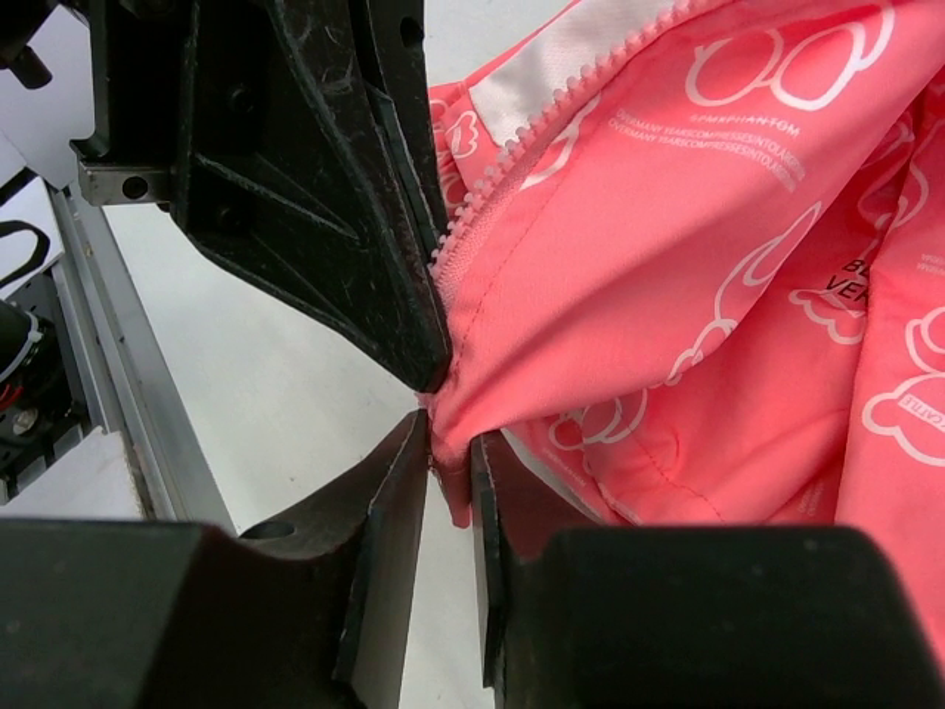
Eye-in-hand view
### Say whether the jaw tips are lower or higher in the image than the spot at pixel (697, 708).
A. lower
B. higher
B.

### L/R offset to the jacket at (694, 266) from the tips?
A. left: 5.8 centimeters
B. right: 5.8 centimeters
B.

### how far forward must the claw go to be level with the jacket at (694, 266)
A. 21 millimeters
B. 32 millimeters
A.

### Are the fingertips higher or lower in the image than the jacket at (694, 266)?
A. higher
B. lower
B.

